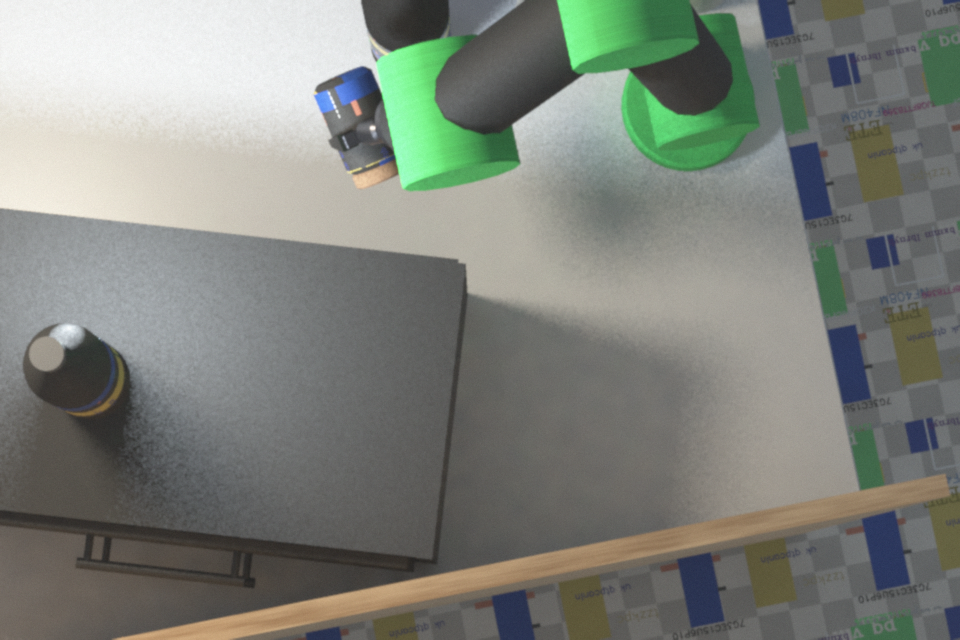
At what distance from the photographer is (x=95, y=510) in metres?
2.94

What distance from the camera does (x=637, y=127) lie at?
10.633 ft

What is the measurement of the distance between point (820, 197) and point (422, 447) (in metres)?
1.24

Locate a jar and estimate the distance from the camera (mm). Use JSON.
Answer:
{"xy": [345, 115], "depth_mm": 2931}

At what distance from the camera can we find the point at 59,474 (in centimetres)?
294.3

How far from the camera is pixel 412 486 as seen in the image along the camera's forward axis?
294.1cm

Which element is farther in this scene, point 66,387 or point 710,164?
point 710,164

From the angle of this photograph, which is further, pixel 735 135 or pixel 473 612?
pixel 473 612

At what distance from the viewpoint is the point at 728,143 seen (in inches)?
127.51

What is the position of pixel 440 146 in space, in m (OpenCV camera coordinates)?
(-0.035, -0.153, 2.686)

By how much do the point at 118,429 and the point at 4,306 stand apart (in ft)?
0.54

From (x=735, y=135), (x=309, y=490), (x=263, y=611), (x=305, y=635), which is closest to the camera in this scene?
(x=263, y=611)

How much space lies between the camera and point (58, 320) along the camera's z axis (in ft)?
9.70

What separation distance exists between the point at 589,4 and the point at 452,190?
0.78 meters

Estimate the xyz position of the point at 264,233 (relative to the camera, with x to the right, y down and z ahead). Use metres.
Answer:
(-0.231, -0.093, 3.266)

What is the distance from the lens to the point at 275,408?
294.9 cm

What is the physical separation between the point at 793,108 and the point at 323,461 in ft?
4.29

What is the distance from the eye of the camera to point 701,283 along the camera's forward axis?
3.26m
